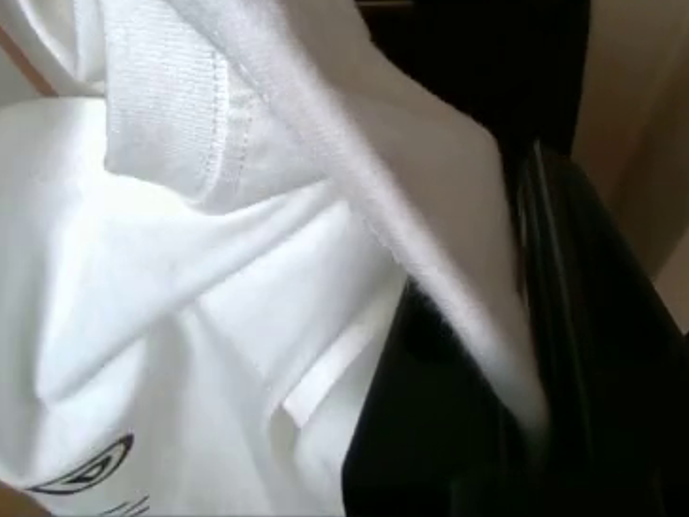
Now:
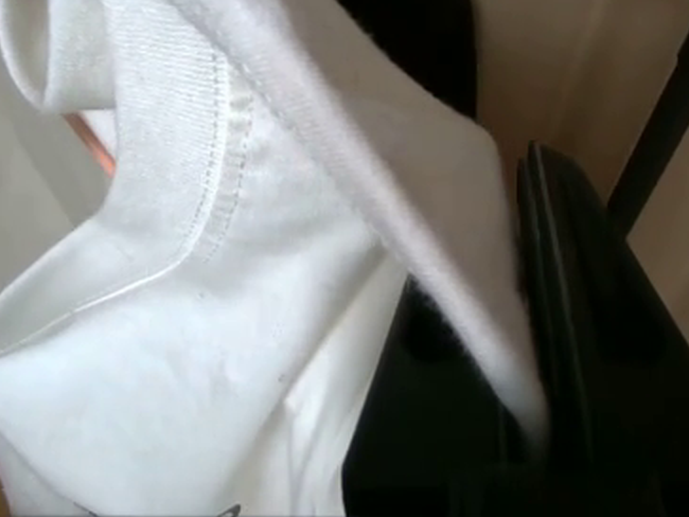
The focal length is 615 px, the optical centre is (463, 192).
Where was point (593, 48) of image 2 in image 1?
out of view
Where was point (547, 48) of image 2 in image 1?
[663, 10]
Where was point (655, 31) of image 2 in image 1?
out of view
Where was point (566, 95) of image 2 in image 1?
[680, 62]
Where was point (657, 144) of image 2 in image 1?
out of view
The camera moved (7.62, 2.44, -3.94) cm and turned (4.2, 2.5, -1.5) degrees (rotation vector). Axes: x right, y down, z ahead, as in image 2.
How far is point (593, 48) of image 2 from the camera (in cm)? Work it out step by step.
Same point in image 1: out of view, so can't triangulate
Estimated depth ≈ 57.8 cm
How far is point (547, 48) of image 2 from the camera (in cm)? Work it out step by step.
Same point in image 1: (663, 10)
Lens distortion: small
Without the rotation = (663, 10) rotated by (-4.2, -2.5, 1.5) degrees = (634, 65)
Parallax in x = 634 - 547 = 87 px
Pixels from centre = 634 - 463 = 171 px
Depth = (focal length * move right - pixels from centre * move ahead) / parallax = (615 * 7.62 - 171 * (-3.94)) / 87 = (4686.3 - (-673.74)) / 87 = 5360.04 / 87 = 61.6 cm
